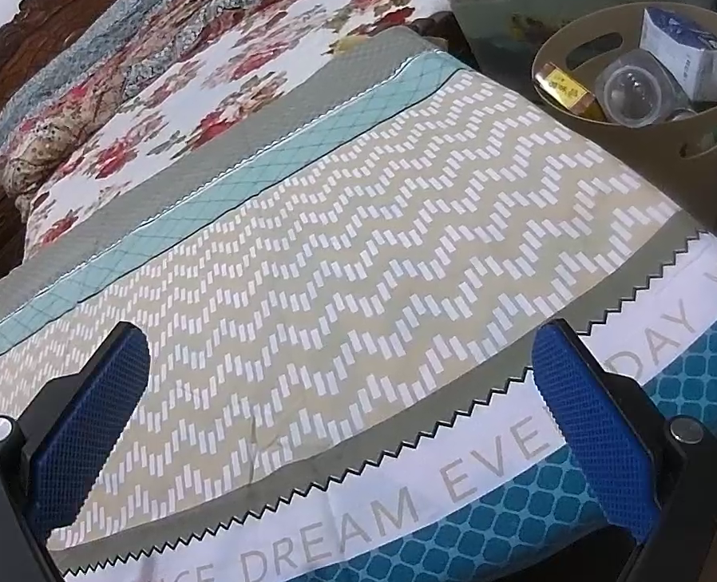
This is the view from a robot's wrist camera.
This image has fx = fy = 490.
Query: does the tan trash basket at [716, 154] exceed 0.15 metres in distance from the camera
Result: yes
